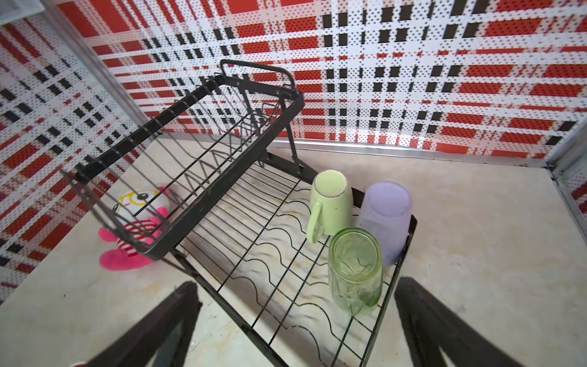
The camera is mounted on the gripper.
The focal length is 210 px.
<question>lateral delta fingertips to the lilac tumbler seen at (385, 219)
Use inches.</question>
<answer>4.7 inches right</answer>
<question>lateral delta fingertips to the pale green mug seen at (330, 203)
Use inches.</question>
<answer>2.2 inches right</answer>
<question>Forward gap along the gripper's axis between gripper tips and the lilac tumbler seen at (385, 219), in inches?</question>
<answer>6.3 inches</answer>
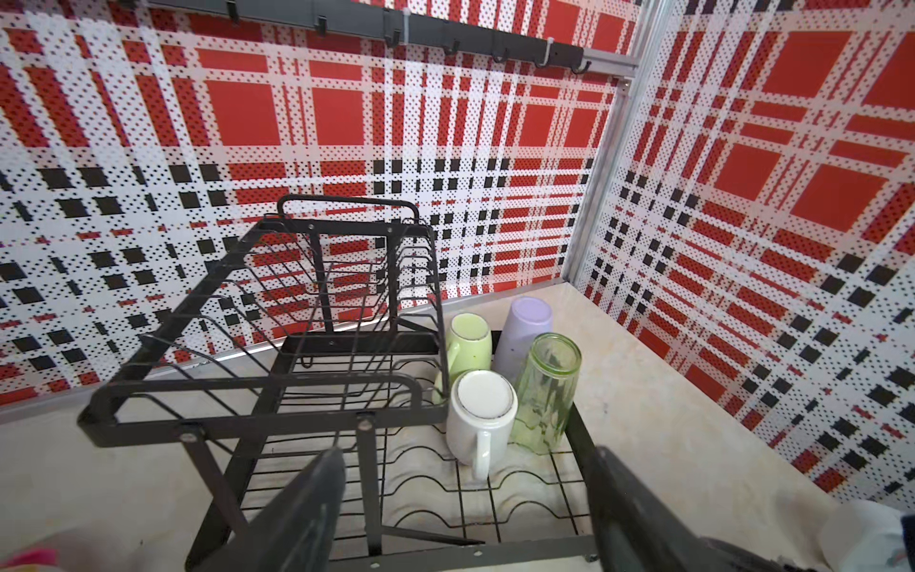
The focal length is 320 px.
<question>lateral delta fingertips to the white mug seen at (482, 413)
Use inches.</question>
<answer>0.9 inches right</answer>
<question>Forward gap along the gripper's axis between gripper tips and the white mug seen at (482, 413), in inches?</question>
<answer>8.2 inches</answer>
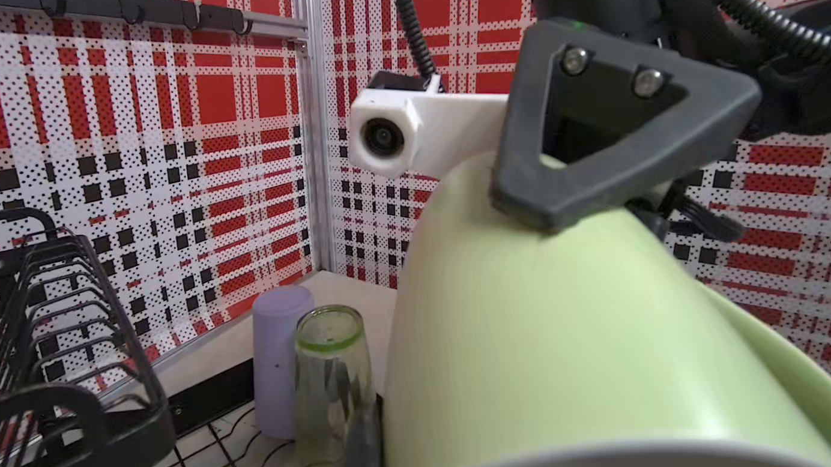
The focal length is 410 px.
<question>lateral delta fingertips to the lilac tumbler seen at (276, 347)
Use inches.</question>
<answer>4.5 inches left</answer>
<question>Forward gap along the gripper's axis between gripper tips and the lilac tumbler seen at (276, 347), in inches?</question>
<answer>9.4 inches</answer>
